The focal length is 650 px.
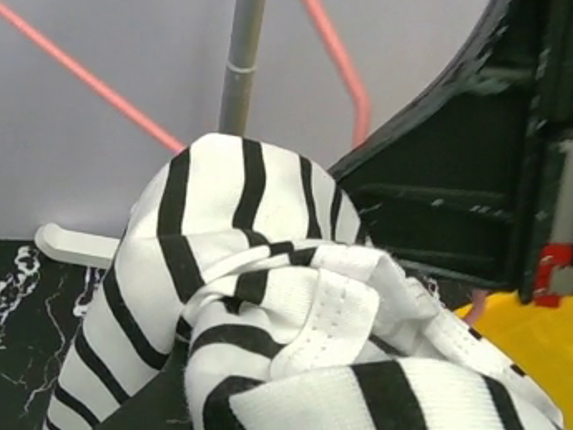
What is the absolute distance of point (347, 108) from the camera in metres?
0.656

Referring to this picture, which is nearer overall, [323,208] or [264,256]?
[264,256]

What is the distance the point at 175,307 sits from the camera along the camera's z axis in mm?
127

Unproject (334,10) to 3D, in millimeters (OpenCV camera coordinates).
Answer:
(41, -179, 587)

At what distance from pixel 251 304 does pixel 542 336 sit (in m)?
0.683

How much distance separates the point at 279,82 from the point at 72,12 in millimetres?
196

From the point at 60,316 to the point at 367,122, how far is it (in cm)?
36.3

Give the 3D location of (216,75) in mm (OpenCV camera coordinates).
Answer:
(-65, -128, 606)

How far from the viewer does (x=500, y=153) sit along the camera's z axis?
19.4 centimetres

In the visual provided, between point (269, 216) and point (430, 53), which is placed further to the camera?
point (430, 53)

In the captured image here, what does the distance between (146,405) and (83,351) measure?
0.056 meters

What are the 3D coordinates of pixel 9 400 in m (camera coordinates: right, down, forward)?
(-0.242, 0.162, 0.537)

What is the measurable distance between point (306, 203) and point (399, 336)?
4.0 cm

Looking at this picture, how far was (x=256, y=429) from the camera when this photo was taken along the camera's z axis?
3.01 inches

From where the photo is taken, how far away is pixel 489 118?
0.627 feet

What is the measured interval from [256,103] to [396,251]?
1.439 ft

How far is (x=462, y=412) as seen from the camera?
0.245 feet

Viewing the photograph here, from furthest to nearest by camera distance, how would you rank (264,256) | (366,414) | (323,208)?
(323,208), (264,256), (366,414)

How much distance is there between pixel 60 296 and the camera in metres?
0.639

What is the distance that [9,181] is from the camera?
63.9 cm

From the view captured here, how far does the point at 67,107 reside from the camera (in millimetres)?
597

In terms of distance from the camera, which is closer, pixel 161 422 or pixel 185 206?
pixel 161 422

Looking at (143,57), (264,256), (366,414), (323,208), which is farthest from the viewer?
(143,57)
